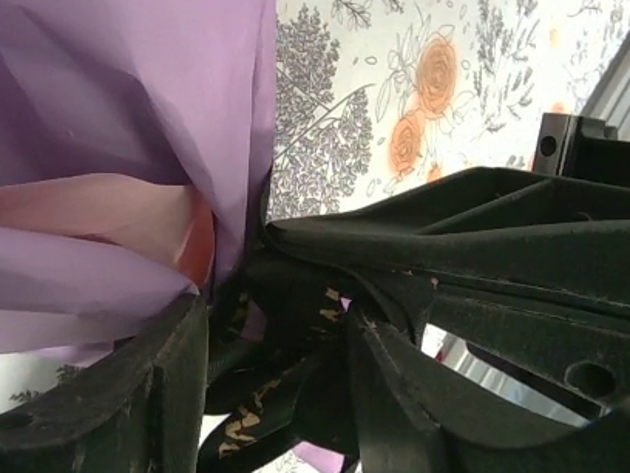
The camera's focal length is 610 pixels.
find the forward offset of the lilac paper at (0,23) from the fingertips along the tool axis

2.7 centimetres.

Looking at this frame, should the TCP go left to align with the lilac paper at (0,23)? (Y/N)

Y.

